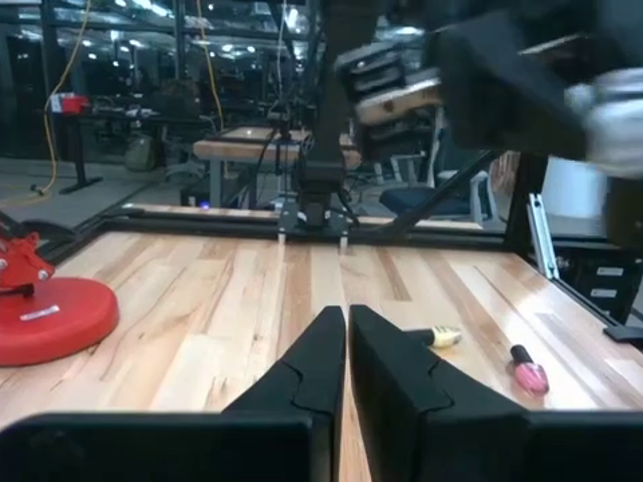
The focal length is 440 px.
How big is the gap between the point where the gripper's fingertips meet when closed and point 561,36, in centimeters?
17.9

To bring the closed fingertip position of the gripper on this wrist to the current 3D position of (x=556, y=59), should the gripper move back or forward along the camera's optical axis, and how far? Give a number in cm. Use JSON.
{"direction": "forward", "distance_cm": 9.1}

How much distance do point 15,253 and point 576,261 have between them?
0.834 m

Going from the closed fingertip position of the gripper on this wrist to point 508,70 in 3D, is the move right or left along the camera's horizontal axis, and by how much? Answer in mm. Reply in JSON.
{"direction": "right", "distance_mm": 70}

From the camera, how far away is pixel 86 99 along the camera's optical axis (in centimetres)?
349.4

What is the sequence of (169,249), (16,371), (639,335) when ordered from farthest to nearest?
1. (169,249)
2. (639,335)
3. (16,371)

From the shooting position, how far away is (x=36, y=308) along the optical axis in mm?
428

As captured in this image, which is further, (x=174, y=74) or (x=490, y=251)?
(x=174, y=74)

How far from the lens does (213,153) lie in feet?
6.366

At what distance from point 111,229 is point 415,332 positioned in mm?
562

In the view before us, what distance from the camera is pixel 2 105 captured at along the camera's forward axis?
3.833 metres

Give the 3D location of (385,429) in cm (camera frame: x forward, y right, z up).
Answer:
(7.4, 1.1, -3.2)

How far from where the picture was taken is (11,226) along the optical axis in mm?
415

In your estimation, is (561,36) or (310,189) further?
(310,189)

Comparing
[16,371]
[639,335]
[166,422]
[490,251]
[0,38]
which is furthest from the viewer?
[0,38]

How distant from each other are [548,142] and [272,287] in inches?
17.93

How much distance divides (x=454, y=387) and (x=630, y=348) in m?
0.547

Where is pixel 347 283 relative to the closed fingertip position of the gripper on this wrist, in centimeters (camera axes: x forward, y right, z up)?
(50.0, 2.9, -3.9)

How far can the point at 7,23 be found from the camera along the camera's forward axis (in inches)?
144.32

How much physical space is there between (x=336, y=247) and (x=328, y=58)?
0.308 m

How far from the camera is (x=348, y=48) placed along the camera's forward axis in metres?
0.562

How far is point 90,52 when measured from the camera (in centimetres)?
369.6

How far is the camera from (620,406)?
39.5cm

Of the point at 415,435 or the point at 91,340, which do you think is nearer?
the point at 415,435

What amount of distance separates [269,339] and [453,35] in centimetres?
35.0

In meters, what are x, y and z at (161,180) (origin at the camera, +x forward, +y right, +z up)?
(3.935, -1.469, 0.557)

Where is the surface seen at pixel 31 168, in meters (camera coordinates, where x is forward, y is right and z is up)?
(3.981, -2.731, 0.687)
